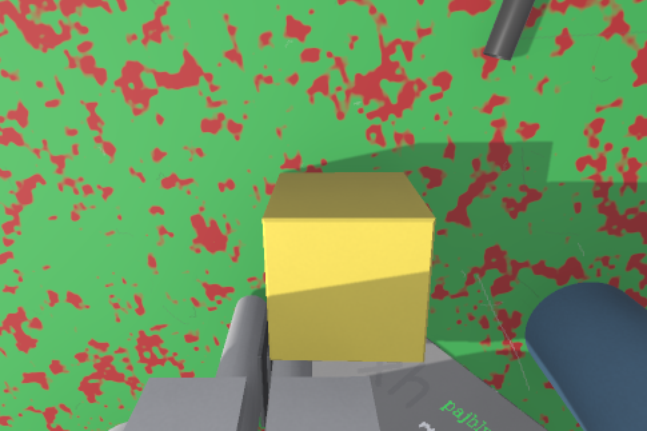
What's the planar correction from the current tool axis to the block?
Right by 1.6 centimetres, up by 3.5 centimetres
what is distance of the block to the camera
7.2 centimetres
